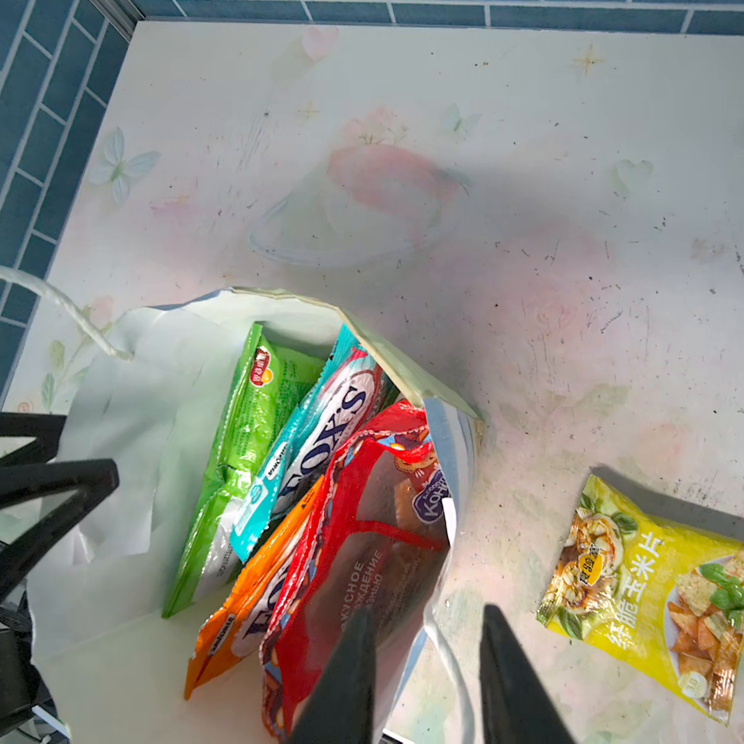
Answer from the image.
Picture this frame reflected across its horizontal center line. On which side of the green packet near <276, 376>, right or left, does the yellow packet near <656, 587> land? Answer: right
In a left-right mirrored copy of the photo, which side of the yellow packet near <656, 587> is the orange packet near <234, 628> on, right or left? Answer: right
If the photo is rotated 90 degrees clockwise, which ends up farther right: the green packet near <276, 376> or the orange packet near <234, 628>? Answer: the green packet
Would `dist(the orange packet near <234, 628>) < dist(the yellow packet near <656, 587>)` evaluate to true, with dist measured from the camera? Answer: yes
